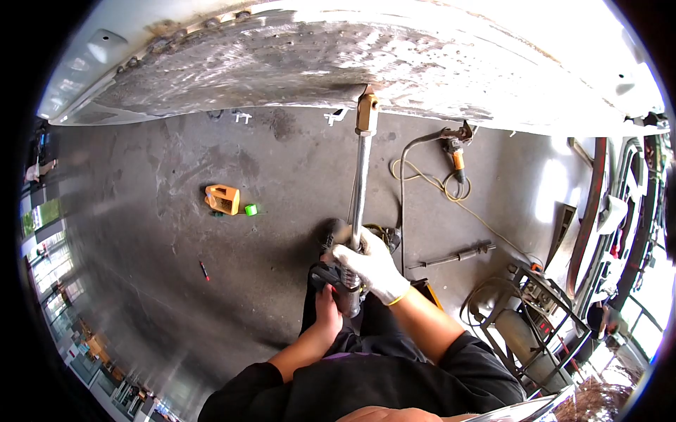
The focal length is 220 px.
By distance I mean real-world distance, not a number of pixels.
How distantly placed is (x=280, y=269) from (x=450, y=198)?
1.139m

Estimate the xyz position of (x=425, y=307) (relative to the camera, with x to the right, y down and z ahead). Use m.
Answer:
(0.142, 0.172, 0.370)

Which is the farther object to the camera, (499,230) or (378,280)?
(499,230)

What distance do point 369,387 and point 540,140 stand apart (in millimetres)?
1743

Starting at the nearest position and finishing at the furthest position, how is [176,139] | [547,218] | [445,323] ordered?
1. [445,323]
2. [176,139]
3. [547,218]

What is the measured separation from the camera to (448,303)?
146.2cm

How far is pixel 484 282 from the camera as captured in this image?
4.678 feet

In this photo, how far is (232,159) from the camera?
110.3 centimetres

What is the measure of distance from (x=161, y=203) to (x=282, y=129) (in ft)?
3.824

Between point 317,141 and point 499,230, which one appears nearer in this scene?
point 317,141

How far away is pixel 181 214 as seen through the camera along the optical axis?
1.202 metres

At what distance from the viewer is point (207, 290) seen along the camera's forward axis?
1.332 metres

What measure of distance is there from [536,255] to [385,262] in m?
1.805

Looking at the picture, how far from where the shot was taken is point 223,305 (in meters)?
1.346

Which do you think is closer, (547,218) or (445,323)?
(445,323)

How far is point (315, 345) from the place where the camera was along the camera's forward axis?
0.460m

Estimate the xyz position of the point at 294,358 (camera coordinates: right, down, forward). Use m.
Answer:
(-0.140, 0.350, 0.437)

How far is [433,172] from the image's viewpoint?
3.759ft

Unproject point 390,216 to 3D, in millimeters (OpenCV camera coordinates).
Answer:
(224, -6, 1219)

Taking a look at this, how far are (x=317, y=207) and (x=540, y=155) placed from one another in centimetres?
162.6

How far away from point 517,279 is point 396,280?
1539 mm

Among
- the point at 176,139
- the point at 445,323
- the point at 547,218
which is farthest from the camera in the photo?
the point at 547,218

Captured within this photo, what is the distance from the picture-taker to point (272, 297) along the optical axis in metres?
1.362
